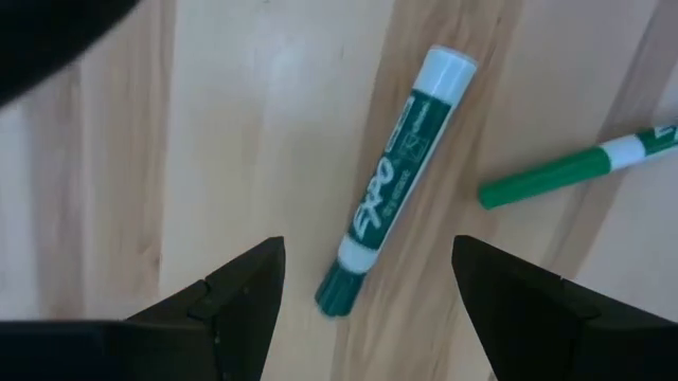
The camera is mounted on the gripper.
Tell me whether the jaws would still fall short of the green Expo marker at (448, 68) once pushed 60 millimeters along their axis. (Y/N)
N
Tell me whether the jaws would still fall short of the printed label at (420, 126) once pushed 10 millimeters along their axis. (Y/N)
Y
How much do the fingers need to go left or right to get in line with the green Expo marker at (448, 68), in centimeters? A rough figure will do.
3 right
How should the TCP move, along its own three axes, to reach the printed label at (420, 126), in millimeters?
18 right, 36 up and 28 forward
